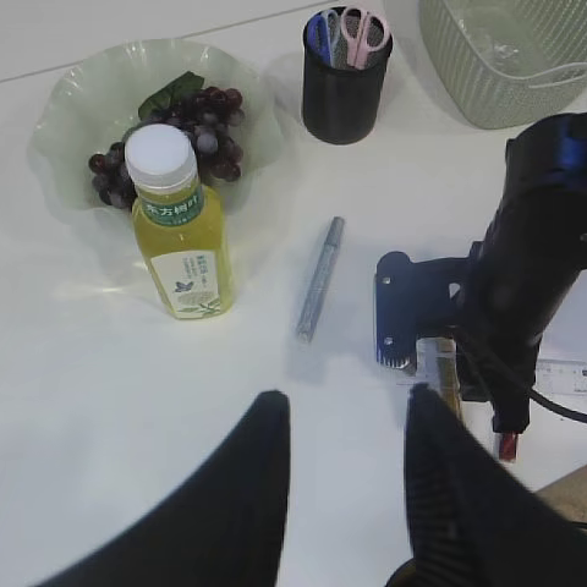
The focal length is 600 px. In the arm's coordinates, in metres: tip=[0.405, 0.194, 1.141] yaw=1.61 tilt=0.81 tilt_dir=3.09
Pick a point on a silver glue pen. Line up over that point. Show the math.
Silver glue pen: at (319, 279)
Where the gripper would land: (295, 526)
Offset right in the image ≈ 0.014 m
Offset up in the image ≈ 0.205 m
Image right, in the arm's axes = (cos(yaw), sin(yaw)) = (cos(1.61), sin(1.61)) = (-0.039, 0.999)
Image up, in the arm's axes = (-sin(yaw), cos(yaw)) = (-0.999, -0.039)
Move = offset right * image right + offset up * image up = 0.014 * (-0.039, 0.999) + 0.205 * (-0.999, -0.039) = (-0.205, 0.006) m
Goal = tip + move = (0.405, 0.194) + (-0.205, 0.006) = (0.200, 0.200) m
Length of the move = sqrt((-0.205)^2 + 0.006^2) = 0.205 m
Lined up before the move (within 0.02 m)? 0.205 >= 0.02, so no
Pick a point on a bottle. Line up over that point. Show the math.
Bottle: at (179, 232)
Where the gripper would land: (295, 526)
Offset right in the image ≈ -0.088 m
Offset up in the image ≈ 0.175 m
Image right, in the arm's axes = (cos(yaw), sin(yaw)) = (cos(1.61), sin(1.61)) = (-0.039, 0.999)
Image up, in the arm's axes = (-sin(yaw), cos(yaw)) = (-0.999, -0.039)
Move = offset right * image right + offset up * image up = -0.088 * (-0.039, 0.999) + 0.175 * (-0.999, -0.039) = (-0.171, -0.095) m
Goal = tip + move = (0.405, 0.194) + (-0.171, -0.095) = (0.234, 0.099) m
Length of the move = sqrt((-0.171)^2 + (-0.095)^2) = 0.196 m
Lined up before the move (within 0.02 m)? 0.196 >= 0.02, so no
